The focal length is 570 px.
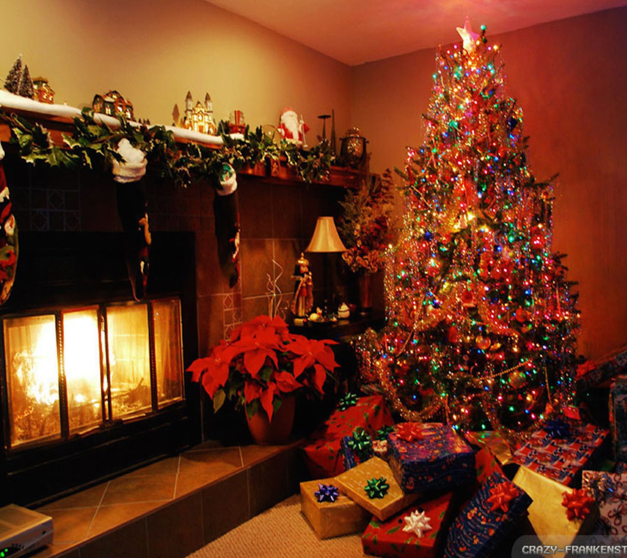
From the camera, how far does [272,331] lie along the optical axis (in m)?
2.81

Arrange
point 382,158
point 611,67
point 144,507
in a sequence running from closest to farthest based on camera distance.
point 144,507 < point 611,67 < point 382,158

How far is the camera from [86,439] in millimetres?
2455

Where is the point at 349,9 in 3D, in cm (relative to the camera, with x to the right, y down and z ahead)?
(20, -153, 323)

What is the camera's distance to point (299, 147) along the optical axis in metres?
3.31

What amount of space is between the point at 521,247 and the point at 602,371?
2.64 feet

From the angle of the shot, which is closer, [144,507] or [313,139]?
[144,507]

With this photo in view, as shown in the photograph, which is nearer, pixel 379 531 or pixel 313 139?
pixel 379 531

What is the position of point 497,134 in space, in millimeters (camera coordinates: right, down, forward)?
(933, -731, 2893)

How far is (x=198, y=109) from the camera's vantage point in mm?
2826

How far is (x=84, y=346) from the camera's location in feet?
8.16

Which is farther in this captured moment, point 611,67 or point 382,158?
point 382,158

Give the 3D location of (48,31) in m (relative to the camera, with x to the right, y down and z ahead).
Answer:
(-1.08, -1.01, 2.32)

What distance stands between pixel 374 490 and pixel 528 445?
722 millimetres

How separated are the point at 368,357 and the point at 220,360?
0.88 meters

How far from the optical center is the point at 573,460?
236 centimetres

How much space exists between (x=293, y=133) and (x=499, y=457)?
7.06 ft

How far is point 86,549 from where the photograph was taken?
1968 millimetres

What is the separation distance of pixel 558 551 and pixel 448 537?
39 cm

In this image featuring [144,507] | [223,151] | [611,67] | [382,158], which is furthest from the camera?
[382,158]

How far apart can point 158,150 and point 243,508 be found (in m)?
1.61

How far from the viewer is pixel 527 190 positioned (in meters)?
2.93

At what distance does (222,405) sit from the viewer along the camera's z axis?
2908 mm
